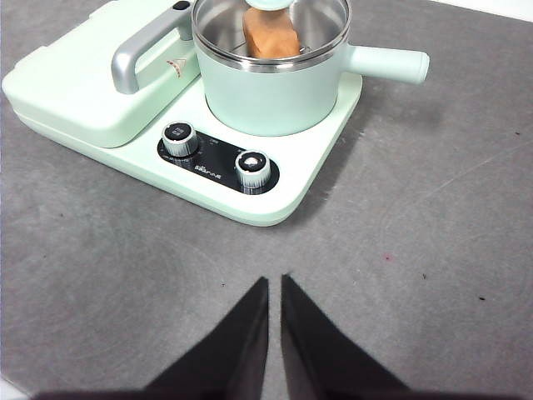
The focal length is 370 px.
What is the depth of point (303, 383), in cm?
8.2
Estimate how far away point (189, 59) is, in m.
0.434
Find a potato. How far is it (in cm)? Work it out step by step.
Pixel: (270, 36)
Endpoints: (244, 32), (296, 32)
Size in the image = 296 − 244 = 52 px
True size ≈ 5.5 cm
Distance = focal length × true size ÷ size in the image = 370 × 5.5 ÷ 52 = 39.1 cm
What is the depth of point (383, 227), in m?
0.398
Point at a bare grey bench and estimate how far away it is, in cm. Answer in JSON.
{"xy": [434, 249], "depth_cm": 38.3}
